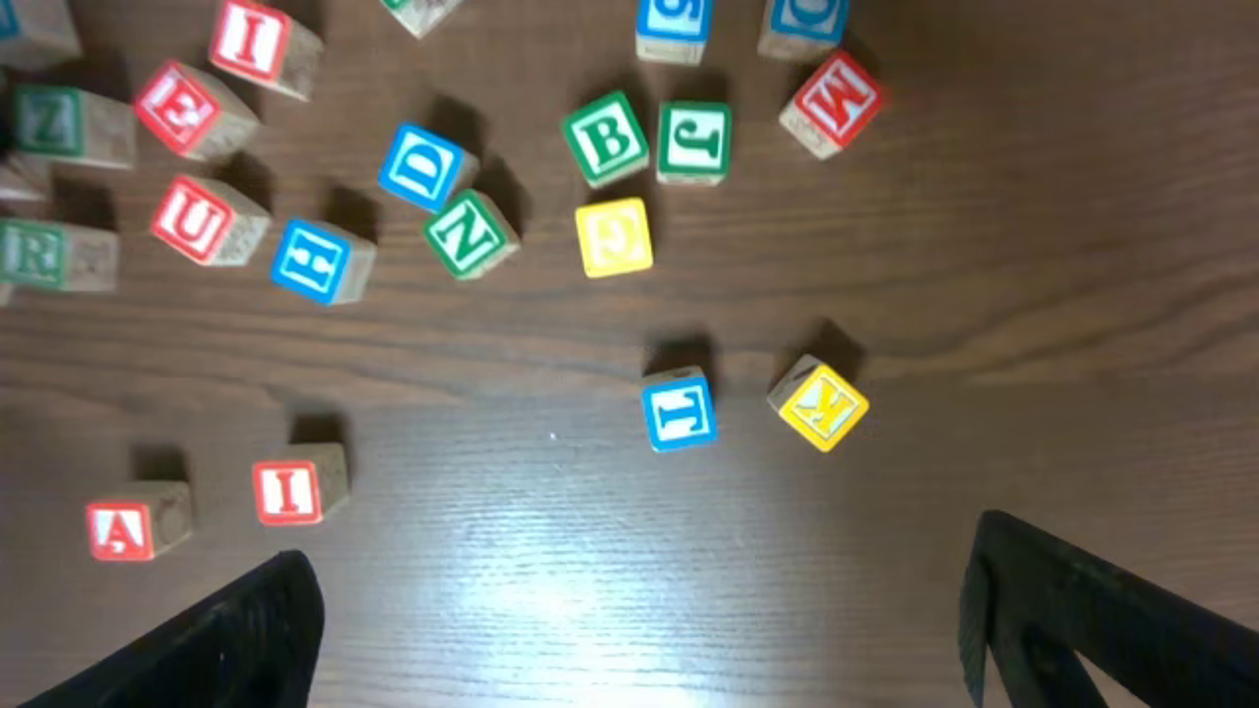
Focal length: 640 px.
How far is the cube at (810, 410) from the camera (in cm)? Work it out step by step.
True size ≈ 3.2 cm
Endpoints: (794, 429), (841, 376)
Size in the image = √((841 − 794)² + (429 − 376)²) = 71 px
Depth = focal length × true size / size in the image = 640 × 3.2 / 71 = 28.8 cm
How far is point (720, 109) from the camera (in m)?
0.27
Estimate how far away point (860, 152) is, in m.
0.30
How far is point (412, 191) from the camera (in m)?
0.28
